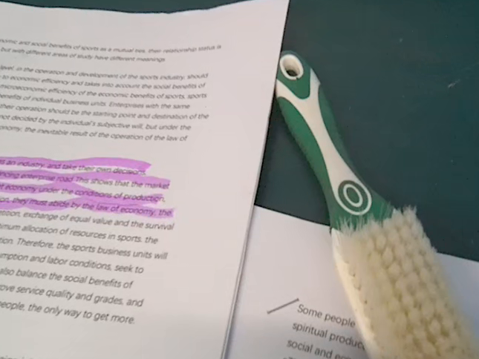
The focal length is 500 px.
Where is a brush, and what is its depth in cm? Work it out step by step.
Position in the image: (412, 331)
Edge pixels: (343, 291), (432, 245)
Apparent size = sqrt((432 - 343)^2 + (291 - 245)^2) = 100 px
Physical size ≈ 3.4 cm
Distance from the camera = focal length * physical size / apparent size = 500 * 3.4 / 100 = 17.0 cm
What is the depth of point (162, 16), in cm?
28.4
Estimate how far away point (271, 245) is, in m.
0.201
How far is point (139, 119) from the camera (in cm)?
24.2
